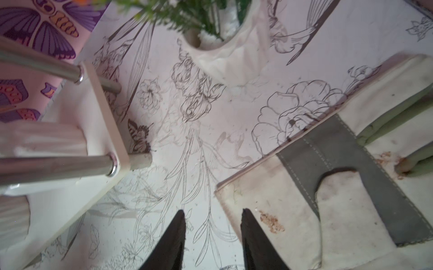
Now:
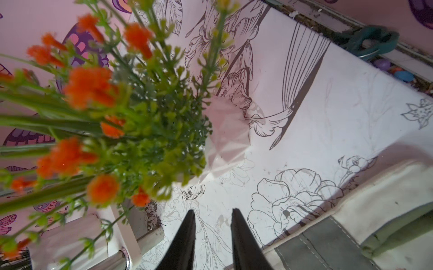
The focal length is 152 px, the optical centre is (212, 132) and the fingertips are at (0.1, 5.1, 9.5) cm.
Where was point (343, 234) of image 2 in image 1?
[344, 128]
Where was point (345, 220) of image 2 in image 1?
[347, 116]
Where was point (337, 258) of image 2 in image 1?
[335, 149]
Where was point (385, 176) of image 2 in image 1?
[389, 71]
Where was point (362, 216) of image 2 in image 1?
[362, 111]
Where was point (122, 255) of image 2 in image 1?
[109, 159]
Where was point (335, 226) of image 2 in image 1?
[338, 123]
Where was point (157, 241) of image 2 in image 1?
[144, 164]
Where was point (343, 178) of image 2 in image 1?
[350, 86]
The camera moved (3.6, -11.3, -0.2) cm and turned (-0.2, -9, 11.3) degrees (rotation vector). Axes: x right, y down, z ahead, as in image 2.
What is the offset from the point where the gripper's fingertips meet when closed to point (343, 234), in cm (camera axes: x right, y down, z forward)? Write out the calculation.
Same point in image 1: (344, 128)
Lens distortion: small
Corrected for the turn = (344, 128) rotated by (0.2, 9, -11.3) degrees = (389, 94)
Shift in y = 94 - 234 = -140 px
Pixels from centre = 94 - 132 = -38 px
Depth = (focal length × move down - pixels from centre × move ahead) / shift = (152 × (-11.3) - (-38) × (-0.2)) / (-140) = (-1717.6 - 7.6) / (-140) = -1725.2 / (-140) = 12.3 cm
Right of the camera ≈ 10.6 cm
Down from the camera ≈ 7.7 cm
Offset = (right, down, depth) - fingertips = (10.6, 7.7, 12.3) - (0.1, 5.1, 9.5) = (10.5, 2.6, 2.8) cm
Between the fingers? no
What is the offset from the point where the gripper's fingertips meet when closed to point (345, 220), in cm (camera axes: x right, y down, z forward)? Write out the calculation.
Same point in image 1: (347, 116)
Lens distortion: small
Corrected for the turn = (347, 116) rotated by (0.2, 9, -11.3) degrees = (390, 79)
Shift in y = 79 - 220 = -141 px
Pixels from centre = 79 - 132 = -53 px
Depth = (focal length × move down - pixels from centre × move ahead) / shift = (152 × (-11.3) - (-53) × (-0.2)) / (-141) = (-1717.6 - 10.6) / (-141) = -1728.2 / (-141) = 12.3 cm
Right of the camera ≈ 10.8 cm
Down from the camera ≈ 6.7 cm
Offset = (right, down, depth) - fingertips = (10.8, 6.7, 12.3) - (0.1, 5.1, 9.5) = (10.7, 1.6, 2.8) cm
Between the fingers? no
